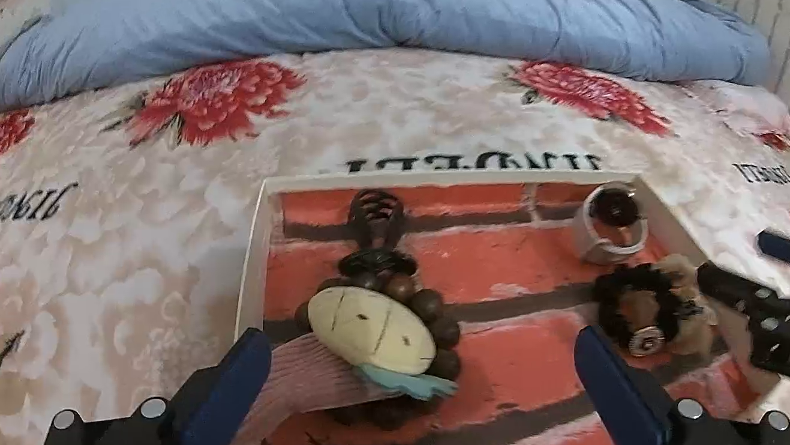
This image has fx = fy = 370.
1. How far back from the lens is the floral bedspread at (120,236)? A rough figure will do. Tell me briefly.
Around 23 cm.
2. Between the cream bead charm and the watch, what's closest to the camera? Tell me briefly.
the cream bead charm
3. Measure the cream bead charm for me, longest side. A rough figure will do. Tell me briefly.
I make the cream bead charm about 7 cm.
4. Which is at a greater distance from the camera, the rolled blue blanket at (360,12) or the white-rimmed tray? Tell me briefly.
Farther: the rolled blue blanket
